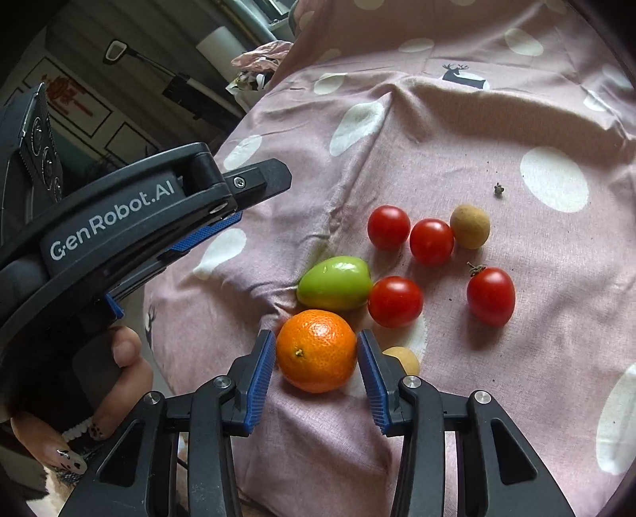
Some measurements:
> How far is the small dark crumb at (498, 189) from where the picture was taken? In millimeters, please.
130
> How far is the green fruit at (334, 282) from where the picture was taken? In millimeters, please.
134
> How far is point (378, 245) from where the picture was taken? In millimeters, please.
149
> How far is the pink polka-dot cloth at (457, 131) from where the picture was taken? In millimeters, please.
162
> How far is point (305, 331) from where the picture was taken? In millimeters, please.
117
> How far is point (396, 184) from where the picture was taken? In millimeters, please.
176
